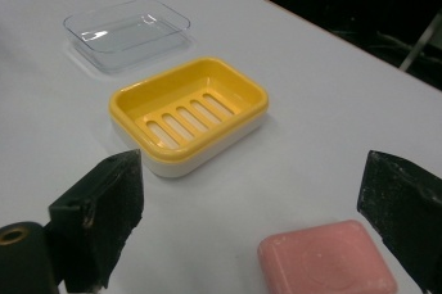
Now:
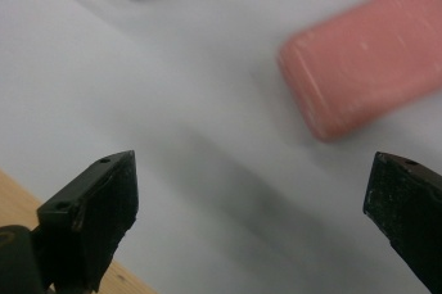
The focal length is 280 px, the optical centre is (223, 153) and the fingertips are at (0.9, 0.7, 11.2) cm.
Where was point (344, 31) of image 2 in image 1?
[307, 241]
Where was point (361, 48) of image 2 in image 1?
[317, 256]
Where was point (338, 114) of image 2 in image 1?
out of view
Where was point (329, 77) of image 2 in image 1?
[295, 272]
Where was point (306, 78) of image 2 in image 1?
[278, 269]
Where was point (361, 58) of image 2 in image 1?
[318, 263]
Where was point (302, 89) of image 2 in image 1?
[275, 277]
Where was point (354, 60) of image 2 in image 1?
[313, 263]
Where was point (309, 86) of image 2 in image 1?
[279, 276]
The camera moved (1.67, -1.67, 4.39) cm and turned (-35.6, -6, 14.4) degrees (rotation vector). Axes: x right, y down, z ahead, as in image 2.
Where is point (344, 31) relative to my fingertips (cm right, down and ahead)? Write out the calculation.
Match in image 1: (307, 241)
Lens distortion: small
Without the rotation = (307, 241) rotated by (35.6, 6, -14.4) degrees = (341, 33)
Shift in x = 341 - 344 = -3 px, too small to triangulate
Depth ≈ 12.6 cm
Right of the camera = (x - centre x) * depth / focal length = (344 - 223) * 12.6 / 280 = 5.4 cm
Down from the camera = (y - centre y) * depth / focal length = (31 - 153) * 12.6 / 280 = -5.5 cm
Offset = (right, down, depth) - fingertips = (5.4, -5.5, 12.6) - (0.9, 0.7, 11.2) = (4.5, -6.2, 1.4) cm
Would closing now pinch that exact spot? no
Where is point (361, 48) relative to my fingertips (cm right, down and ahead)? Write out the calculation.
Match in image 1: (317, 256)
Lens distortion: small
Without the rotation = (317, 256) rotated by (35.6, 6, -14.4) degrees = (352, 46)
Shift in x = 352 - 361 = -9 px, too small to triangulate
Depth ≈ 12.4 cm
Right of the camera = (x - centre x) * depth / focal length = (361 - 223) * 12.4 / 280 = 6.1 cm
Down from the camera = (y - centre y) * depth / focal length = (48 - 153) * 12.4 / 280 = -4.7 cm
Offset = (right, down, depth) - fingertips = (6.1, -4.7, 12.4) - (0.9, 0.7, 11.2) = (5.2, -5.4, 1.2) cm
Would closing now pinch that exact spot? no
